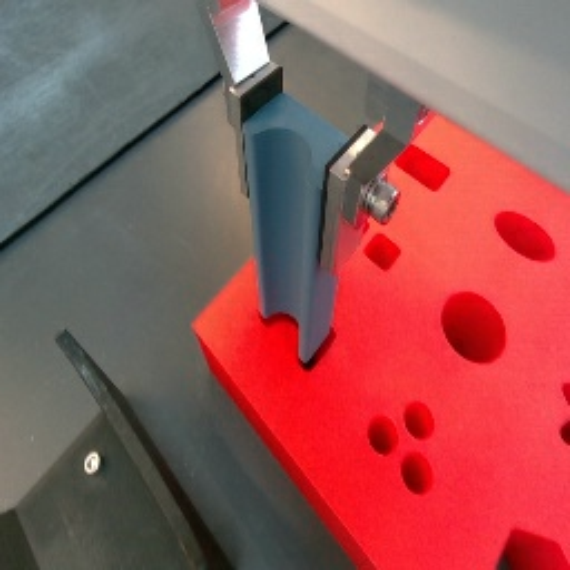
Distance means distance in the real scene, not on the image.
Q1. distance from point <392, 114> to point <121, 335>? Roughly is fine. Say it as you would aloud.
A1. twenty-three centimetres

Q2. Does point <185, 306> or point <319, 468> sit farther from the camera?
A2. point <185, 306>

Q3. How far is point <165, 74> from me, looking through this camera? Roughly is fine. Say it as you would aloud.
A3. thirty-six centimetres

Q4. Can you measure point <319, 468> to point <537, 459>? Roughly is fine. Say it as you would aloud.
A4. ten centimetres

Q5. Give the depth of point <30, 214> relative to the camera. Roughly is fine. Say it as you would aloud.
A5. thirty-one centimetres

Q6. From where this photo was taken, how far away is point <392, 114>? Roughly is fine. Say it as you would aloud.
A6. ten centimetres

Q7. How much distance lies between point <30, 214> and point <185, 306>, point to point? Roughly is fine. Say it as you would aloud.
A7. seventeen centimetres

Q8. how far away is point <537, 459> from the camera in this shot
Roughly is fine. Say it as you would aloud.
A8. sixteen centimetres

